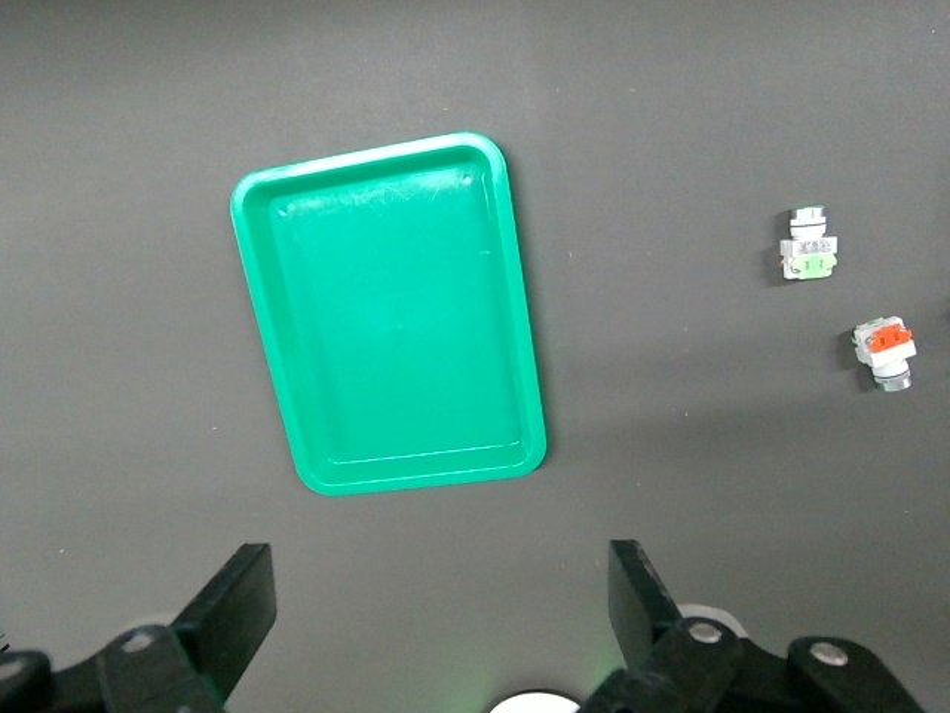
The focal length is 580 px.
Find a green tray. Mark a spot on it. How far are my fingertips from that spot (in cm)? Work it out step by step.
Where the fingertips would meet: at (443, 580), depth ≈ 16.4 cm
Green tray: at (380, 259), depth ≈ 57.0 cm
Ahead = object depth - fingertip depth = 57.0 - 16.4 = 40.6 cm
Right of the fingertips ≈ -8.8 cm
Down from the fingertips ≈ -16.5 cm
Straight-line distance = √(ahead² + right² + down²) = √(40.6² + (-8.8)² + (-16.5)²) = 44.7 cm
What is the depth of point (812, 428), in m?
0.566
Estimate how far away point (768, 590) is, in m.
0.616
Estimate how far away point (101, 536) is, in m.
0.696
